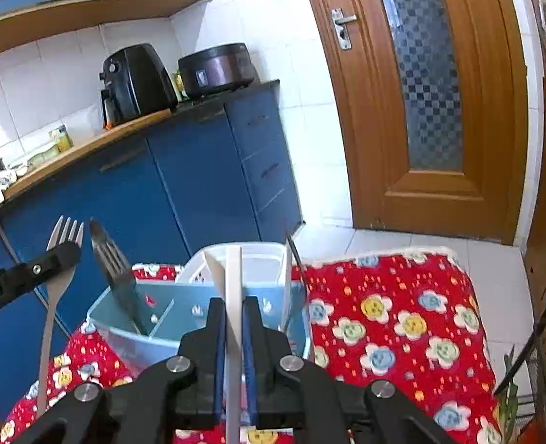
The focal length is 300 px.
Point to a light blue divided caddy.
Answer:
(152, 331)

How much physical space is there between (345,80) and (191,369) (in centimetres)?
124.7

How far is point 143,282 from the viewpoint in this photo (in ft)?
0.835

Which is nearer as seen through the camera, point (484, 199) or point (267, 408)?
point (267, 408)

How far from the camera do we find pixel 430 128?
3.493 feet

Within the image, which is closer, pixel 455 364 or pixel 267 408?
pixel 267 408

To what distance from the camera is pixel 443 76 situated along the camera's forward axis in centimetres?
92.8

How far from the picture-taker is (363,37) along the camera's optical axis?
0.974 m

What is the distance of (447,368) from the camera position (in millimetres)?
236

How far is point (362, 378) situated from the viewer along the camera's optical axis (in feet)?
0.860

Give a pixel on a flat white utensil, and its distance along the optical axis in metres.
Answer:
(232, 331), 0.111 metres

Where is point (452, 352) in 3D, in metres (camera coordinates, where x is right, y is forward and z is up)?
(0.191, 0.247, -0.130)

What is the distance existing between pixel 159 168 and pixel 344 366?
722mm

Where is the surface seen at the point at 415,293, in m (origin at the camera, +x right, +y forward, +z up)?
(0.178, 0.332, -0.085)

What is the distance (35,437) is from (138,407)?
0.097 ft

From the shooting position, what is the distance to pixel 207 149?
965 mm

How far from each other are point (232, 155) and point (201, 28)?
776mm

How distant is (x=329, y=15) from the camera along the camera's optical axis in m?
0.974

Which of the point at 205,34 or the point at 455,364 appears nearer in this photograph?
the point at 455,364

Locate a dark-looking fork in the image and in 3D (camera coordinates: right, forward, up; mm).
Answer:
[115, 273], at (-146, 249, -48)
